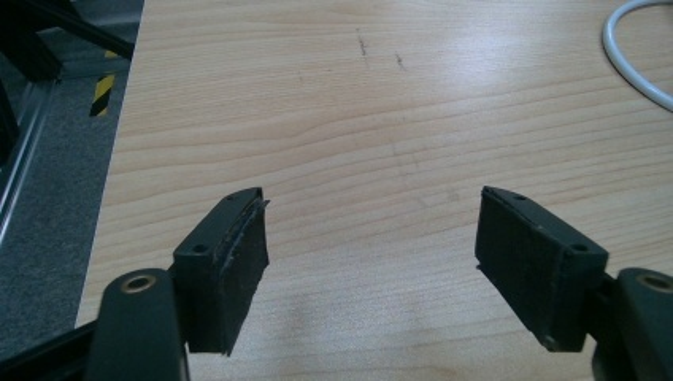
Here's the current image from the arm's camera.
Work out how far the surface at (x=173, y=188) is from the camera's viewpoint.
0.171 meters

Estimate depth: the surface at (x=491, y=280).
0.098 meters

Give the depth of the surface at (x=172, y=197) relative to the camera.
0.168 meters

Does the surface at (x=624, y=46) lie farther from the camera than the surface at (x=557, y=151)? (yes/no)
yes

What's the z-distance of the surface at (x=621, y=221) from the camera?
0.156 meters

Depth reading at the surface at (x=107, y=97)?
1.228 meters

